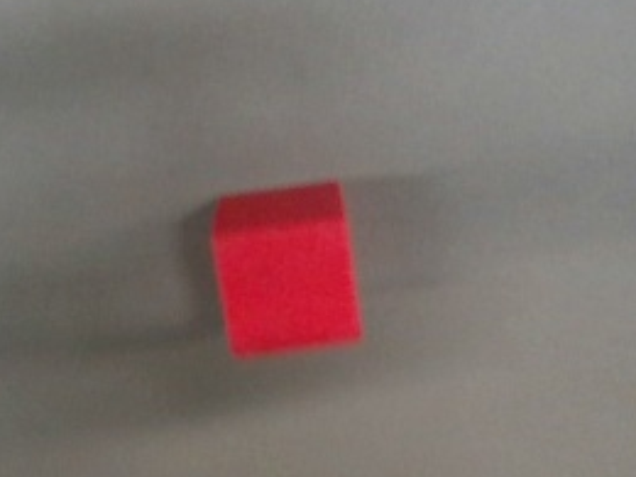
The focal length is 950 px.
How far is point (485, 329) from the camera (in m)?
0.282
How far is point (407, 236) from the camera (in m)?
0.275
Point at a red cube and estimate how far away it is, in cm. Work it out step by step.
Pixel: (280, 243)
Edge pixels: (274, 191), (296, 346)
Size in the image = √((296 - 274)² + (346 - 191)²) = 157 px
Actual size ≈ 4.3 cm
Distance from the camera = focal length · actual size / size in the image = 950 · 4.3 / 157 = 26.0 cm
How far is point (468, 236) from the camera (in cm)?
27.5
